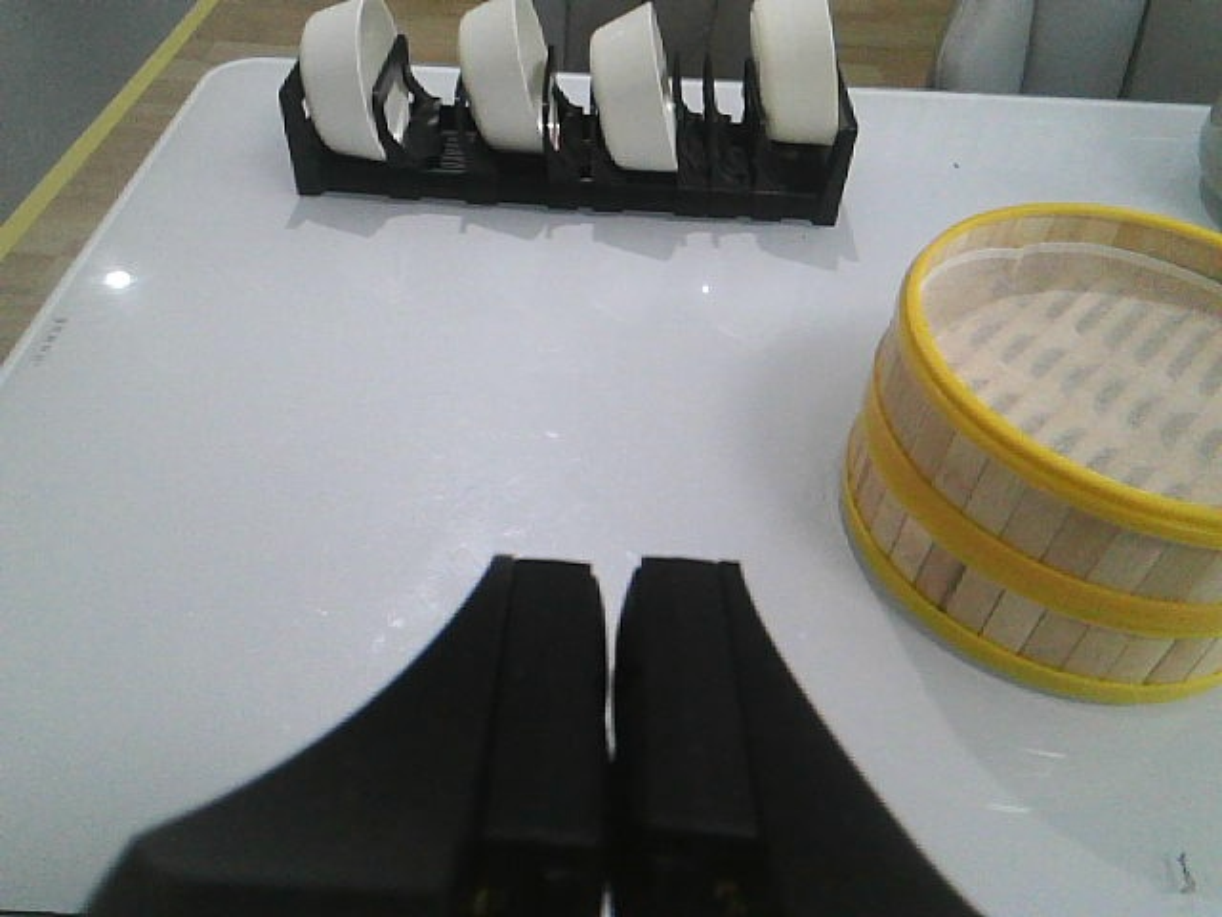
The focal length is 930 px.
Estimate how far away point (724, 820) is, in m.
0.074
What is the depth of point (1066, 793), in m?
0.400
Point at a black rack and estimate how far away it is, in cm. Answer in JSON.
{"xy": [736, 172], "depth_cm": 70.8}
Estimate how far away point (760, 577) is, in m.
0.472
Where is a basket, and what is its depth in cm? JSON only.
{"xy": [1033, 463], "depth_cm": 36.3}
